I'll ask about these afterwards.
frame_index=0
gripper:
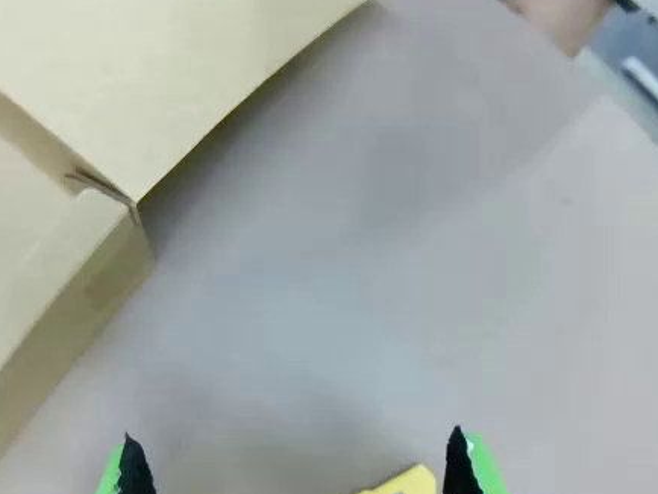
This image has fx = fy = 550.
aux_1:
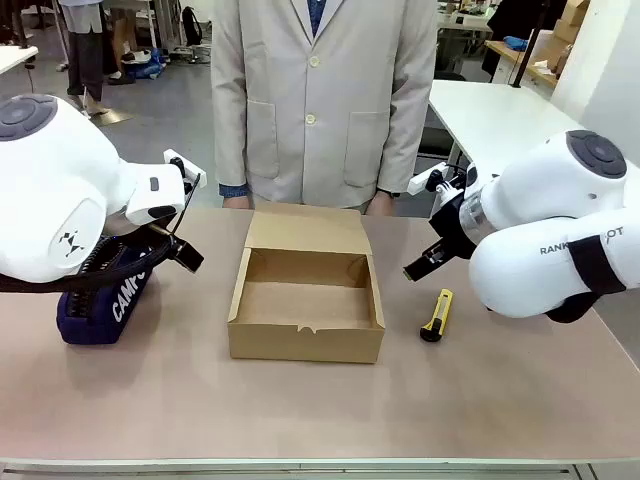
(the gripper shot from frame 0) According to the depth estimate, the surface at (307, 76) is 29 cm from the camera.
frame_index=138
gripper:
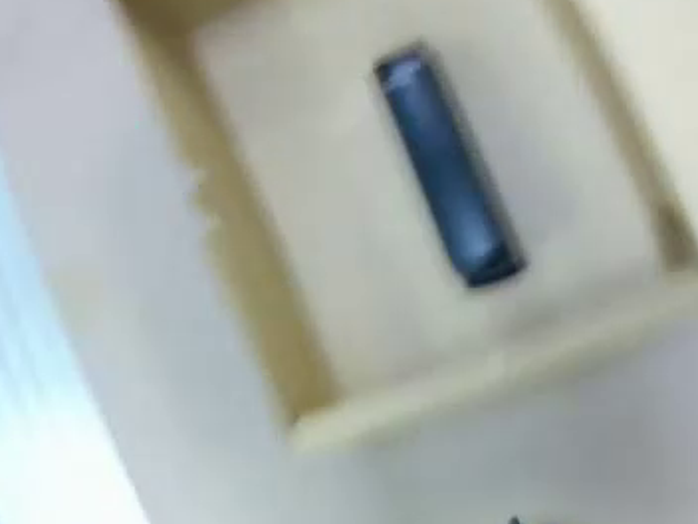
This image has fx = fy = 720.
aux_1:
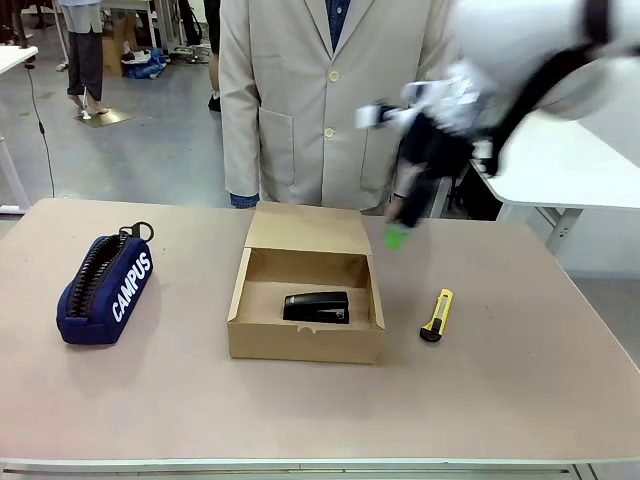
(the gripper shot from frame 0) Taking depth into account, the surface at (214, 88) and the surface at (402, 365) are 16 cm apart.
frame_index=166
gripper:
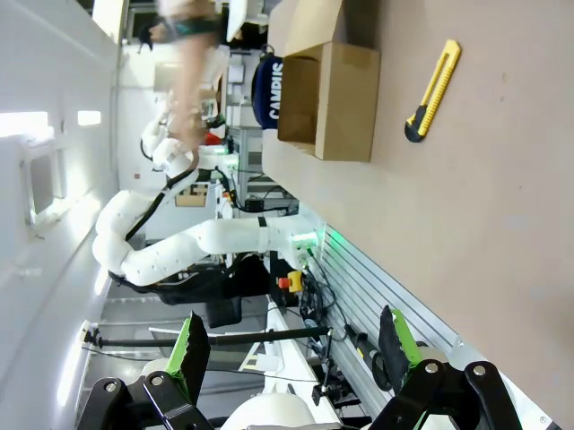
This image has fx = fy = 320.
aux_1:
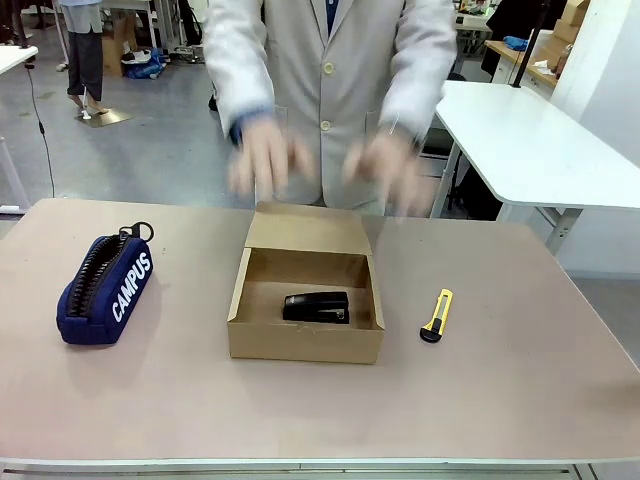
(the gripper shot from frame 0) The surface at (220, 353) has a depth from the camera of 24 cm.
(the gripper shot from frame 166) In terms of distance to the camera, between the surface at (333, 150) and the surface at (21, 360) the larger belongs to the surface at (21, 360).
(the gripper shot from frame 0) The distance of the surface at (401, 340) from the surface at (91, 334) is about 15 cm.
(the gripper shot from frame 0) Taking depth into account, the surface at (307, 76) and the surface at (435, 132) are 8 cm apart.
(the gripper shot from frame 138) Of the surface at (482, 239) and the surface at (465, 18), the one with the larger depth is the surface at (465, 18).
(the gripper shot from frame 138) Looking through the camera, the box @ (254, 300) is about 33 cm away.
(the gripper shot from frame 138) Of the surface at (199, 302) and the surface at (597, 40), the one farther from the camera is the surface at (199, 302).
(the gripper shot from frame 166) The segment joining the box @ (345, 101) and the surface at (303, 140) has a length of 25 cm.
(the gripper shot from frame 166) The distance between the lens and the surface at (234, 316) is 346 cm.
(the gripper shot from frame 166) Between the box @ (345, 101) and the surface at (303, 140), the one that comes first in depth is the box @ (345, 101).
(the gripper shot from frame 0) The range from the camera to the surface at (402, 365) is 26 cm.
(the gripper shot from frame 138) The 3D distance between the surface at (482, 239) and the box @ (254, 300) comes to 11 cm.
